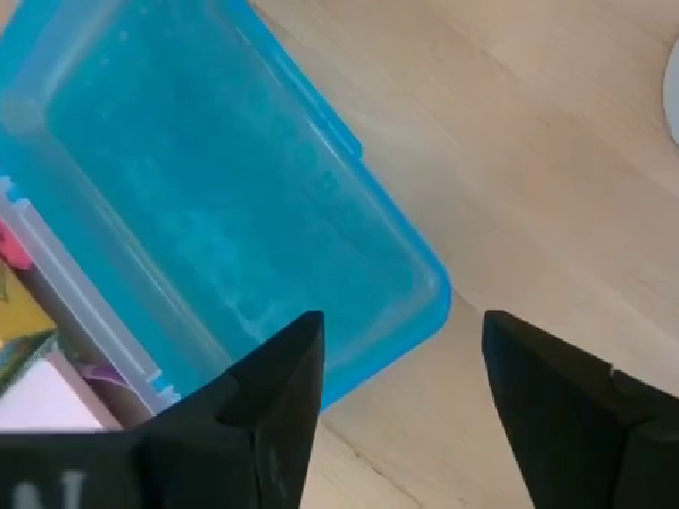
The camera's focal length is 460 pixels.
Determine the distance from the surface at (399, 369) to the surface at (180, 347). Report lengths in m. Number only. 0.106
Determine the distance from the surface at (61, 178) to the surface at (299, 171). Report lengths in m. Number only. 0.122
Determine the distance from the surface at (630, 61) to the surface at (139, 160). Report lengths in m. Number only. 0.232
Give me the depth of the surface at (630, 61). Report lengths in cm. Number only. 19.3
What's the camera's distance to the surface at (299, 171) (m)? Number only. 0.217
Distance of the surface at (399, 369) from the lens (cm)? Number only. 22.2
